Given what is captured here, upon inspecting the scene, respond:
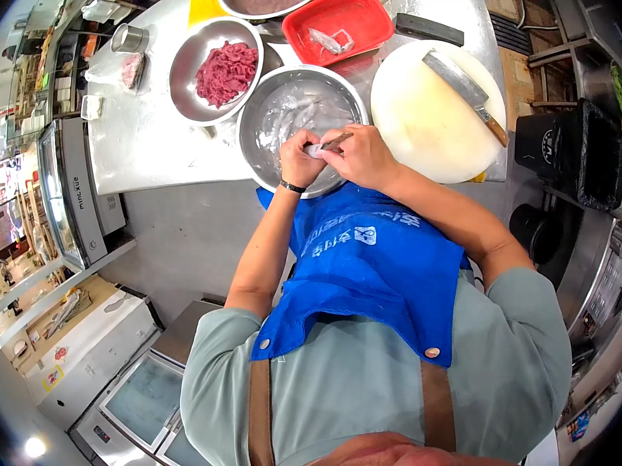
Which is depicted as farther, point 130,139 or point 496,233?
point 130,139

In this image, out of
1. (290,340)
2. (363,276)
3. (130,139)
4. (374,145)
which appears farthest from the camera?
(130,139)

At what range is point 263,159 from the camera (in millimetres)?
617

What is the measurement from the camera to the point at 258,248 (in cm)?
45.9

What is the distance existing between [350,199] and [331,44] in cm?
40.3

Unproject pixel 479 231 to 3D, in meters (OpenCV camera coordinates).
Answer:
(0.254, 0.001, 0.294)

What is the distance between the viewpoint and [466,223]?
0.984 ft

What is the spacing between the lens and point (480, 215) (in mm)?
295

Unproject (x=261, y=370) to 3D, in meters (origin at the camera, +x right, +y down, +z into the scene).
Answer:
(-0.051, 0.147, 0.219)

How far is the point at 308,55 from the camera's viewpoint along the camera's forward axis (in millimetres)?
491

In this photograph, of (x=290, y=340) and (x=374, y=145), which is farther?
(x=374, y=145)

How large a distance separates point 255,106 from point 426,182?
47.9cm

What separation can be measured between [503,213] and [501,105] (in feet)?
3.301

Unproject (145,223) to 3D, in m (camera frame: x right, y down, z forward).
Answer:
(-1.585, -0.070, 1.884)

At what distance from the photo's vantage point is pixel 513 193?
1083 millimetres

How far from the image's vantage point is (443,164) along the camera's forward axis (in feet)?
1.637

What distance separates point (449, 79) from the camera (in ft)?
1.337

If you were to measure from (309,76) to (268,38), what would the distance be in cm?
22.6

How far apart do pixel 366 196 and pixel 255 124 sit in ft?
1.219

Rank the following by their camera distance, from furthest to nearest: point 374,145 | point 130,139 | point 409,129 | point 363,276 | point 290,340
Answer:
point 130,139 > point 409,129 > point 374,145 > point 363,276 > point 290,340

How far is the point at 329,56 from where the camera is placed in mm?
483

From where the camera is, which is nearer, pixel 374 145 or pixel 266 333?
pixel 266 333

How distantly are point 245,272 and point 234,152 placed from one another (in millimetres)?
336
